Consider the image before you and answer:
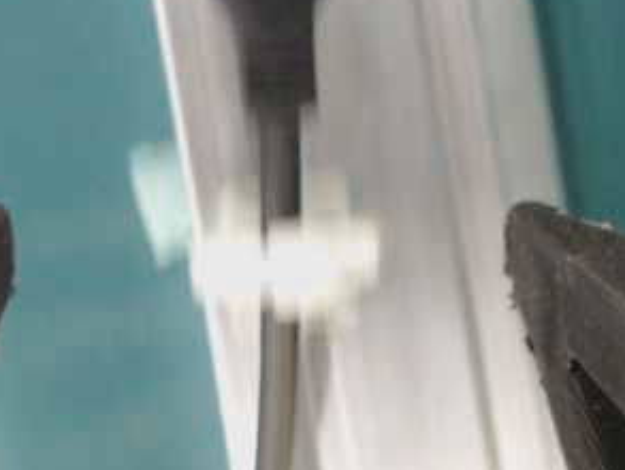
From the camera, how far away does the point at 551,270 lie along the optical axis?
13.2cm

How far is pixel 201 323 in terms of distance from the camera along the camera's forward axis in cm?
24.9

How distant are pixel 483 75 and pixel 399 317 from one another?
0.043m

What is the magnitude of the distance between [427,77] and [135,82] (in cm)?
5.3

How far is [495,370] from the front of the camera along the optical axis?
0.787 ft

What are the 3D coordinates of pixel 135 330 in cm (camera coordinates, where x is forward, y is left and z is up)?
(24.8, 3.2, -1.7)

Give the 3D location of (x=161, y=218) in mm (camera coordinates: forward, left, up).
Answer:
(247, 27, 3)

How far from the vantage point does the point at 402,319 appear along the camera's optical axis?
0.783 ft

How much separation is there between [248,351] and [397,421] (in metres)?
0.029

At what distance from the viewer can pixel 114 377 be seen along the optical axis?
248mm

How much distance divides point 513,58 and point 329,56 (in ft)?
0.102

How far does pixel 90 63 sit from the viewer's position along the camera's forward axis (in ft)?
0.808

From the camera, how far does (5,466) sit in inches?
9.75

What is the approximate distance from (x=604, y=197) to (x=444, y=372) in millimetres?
44

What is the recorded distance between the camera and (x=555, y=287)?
13.1 cm

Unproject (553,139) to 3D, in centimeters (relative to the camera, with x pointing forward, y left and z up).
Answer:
(23.9, -4.1, 1.6)

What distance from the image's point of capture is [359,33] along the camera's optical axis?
231 mm

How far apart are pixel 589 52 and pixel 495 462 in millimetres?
75
